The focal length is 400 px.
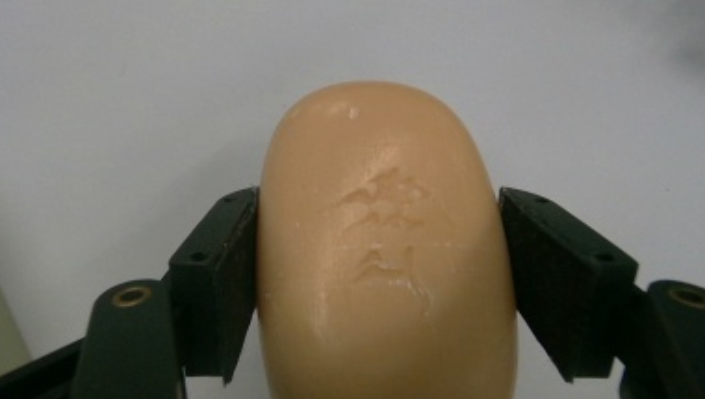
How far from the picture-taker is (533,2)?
221 mm

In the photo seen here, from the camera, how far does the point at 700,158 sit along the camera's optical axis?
0.183m

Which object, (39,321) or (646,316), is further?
(39,321)

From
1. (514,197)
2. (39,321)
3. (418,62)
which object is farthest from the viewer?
(418,62)

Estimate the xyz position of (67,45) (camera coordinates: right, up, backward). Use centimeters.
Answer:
(-14.1, 7.6, -19.0)

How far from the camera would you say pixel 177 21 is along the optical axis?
0.201 metres

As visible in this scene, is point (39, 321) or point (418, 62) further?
point (418, 62)

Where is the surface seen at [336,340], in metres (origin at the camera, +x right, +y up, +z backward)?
(-0.003, -0.025, -0.073)

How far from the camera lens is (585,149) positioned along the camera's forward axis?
7.17 inches

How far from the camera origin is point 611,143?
184mm

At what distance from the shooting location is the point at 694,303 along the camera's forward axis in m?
0.064

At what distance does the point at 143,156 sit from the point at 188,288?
123 millimetres

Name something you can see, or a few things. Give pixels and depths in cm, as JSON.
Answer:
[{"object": "soap", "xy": [384, 257], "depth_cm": 7.8}]

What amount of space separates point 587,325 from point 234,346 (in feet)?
0.203

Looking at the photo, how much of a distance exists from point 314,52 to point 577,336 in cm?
16.9

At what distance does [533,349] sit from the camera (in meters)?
0.141

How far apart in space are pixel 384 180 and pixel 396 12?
162mm

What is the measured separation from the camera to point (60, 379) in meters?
0.060
